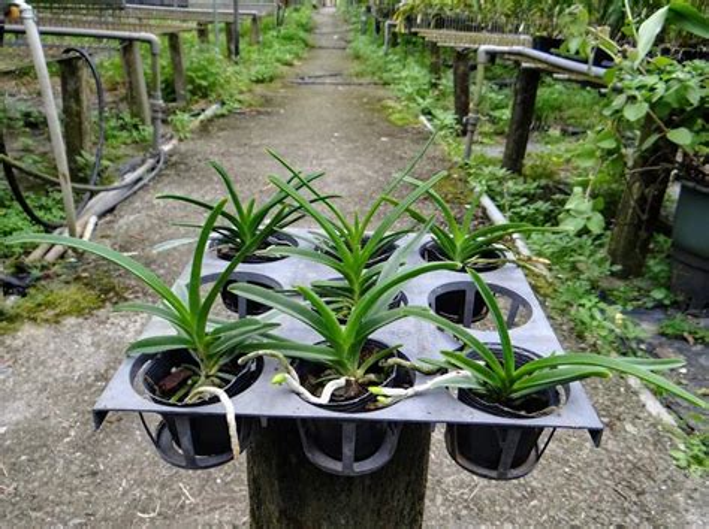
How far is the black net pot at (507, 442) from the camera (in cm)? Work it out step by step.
Endpoints: (530, 351), (480, 476)
Actual size ≈ 22.0 cm
Apparent size = √((530 - 480)² + (476 - 351)²) = 135 px
Focal length ≈ 580 px
Depth = focal length · actual size / apparent size = 580 · 22.0 / 135 = 94.5 cm
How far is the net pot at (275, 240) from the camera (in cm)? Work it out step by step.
Endpoints: (211, 250), (298, 246)
Actual size ≈ 19.2 cm
Apparent size = √((298 - 211)² + (250 - 246)²) = 87 px
Depth = focal length · actual size / apparent size = 580 · 19.2 / 87 = 128.0 cm
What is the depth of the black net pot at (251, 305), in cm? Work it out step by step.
Endpoints: (222, 289), (281, 289)
Actual size ≈ 12.4 cm
Apparent size = 281 - 222 = 59 px
Depth = focal length · actual size / apparent size = 580 · 12.4 / 59 = 121.9 cm
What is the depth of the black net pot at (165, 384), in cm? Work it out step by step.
Endpoints: (144, 356), (245, 390)
Actual size ≈ 17.2 cm
Apparent size = √((245 - 144)² + (390 - 356)²) = 107 px
Depth = focal length · actual size / apparent size = 580 · 17.2 / 107 = 93.2 cm
